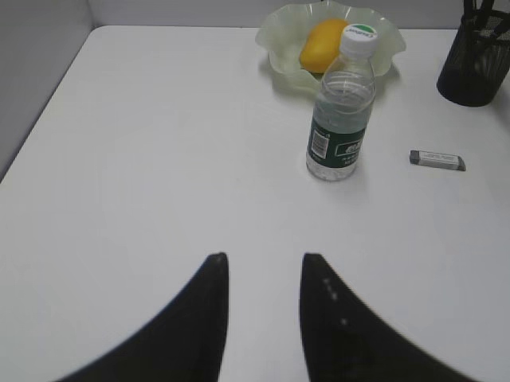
Question: Determine whether the gripper lies to the right or left of the bottle in image coordinates.
Answer: left

Question: Would the gripper's fingertips need to travel 60 cm or less in a straight line to reach the eraser?
Answer: yes

